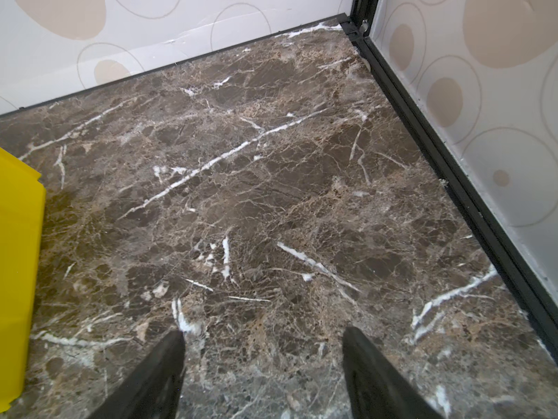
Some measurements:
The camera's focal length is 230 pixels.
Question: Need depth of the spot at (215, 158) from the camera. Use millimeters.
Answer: About 283 millimeters

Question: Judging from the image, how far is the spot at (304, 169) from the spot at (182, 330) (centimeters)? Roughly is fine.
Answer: About 20 centimeters

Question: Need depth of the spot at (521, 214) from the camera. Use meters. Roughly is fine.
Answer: About 0.26 meters

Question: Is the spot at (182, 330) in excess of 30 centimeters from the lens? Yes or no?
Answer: No

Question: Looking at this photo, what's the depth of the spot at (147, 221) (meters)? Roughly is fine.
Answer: About 0.26 meters

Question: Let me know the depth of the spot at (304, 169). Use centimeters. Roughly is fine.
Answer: About 27 centimeters

